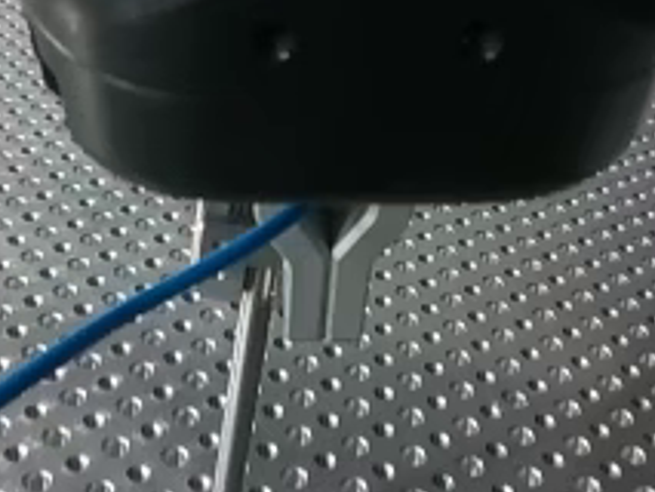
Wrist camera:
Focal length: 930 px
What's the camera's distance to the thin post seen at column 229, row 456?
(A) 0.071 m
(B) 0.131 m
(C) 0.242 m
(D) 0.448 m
(C)
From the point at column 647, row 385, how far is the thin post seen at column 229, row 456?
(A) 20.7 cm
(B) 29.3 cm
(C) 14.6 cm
(A)
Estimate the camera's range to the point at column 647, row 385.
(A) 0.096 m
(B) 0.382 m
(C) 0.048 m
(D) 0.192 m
(B)
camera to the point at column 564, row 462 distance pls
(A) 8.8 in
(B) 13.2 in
(B)
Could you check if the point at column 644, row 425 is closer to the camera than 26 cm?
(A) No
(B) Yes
(A)
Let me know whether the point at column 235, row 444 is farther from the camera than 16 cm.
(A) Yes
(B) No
(A)
